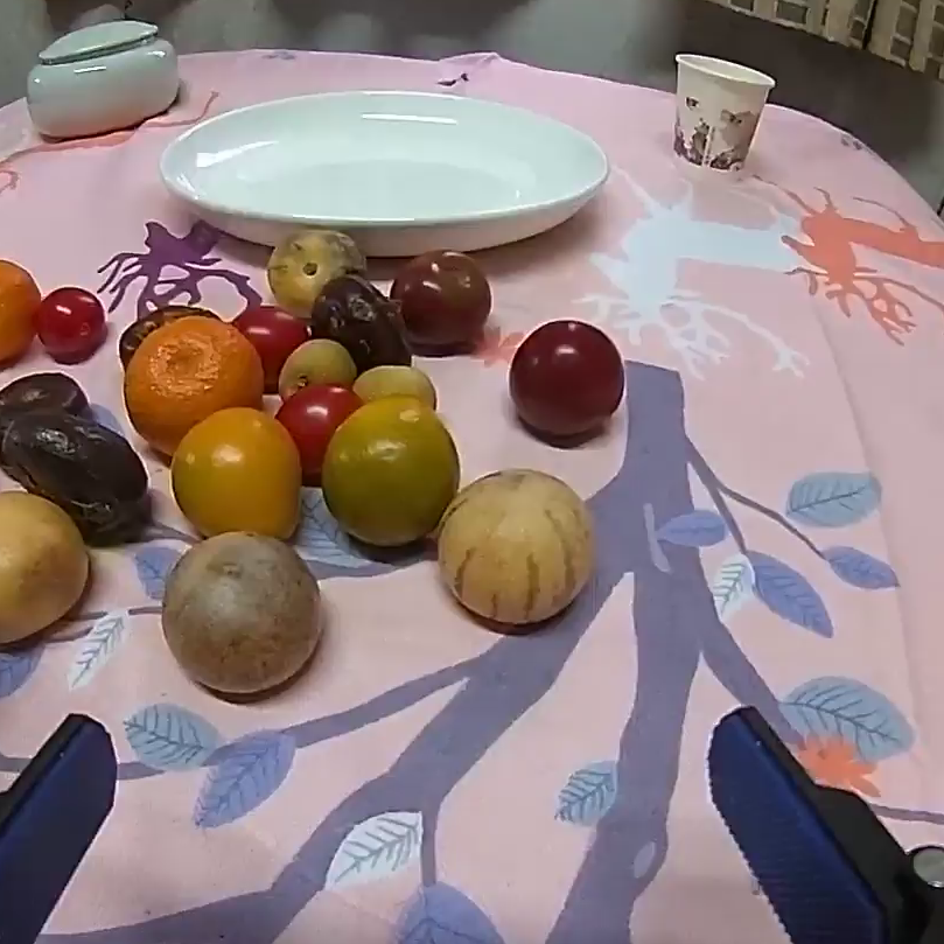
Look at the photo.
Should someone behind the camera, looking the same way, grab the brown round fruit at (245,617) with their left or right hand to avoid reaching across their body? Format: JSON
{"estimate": "left"}

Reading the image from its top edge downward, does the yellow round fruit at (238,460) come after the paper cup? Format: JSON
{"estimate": "yes"}

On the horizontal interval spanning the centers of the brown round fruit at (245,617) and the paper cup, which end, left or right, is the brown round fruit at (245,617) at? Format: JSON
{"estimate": "left"}

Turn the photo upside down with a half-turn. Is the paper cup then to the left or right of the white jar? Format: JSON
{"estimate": "left"}

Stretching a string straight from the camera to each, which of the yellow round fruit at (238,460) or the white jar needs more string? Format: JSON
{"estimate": "the white jar"}

